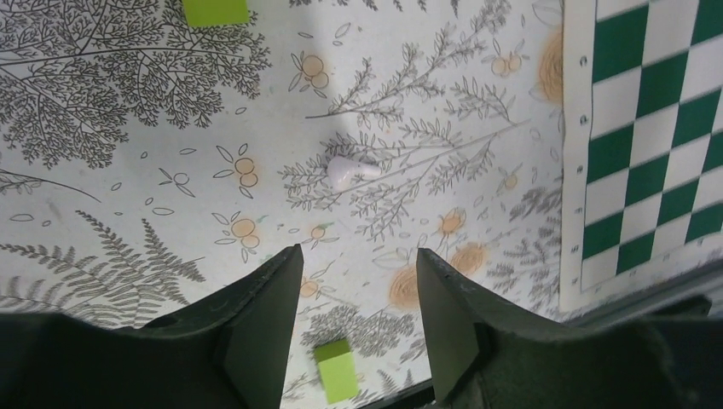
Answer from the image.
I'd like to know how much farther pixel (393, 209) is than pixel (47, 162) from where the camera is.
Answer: Approx. 64 millimetres.
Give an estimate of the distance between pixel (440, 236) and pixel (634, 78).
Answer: Approx. 161 millimetres.
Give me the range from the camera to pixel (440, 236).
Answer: Approx. 249 millimetres.
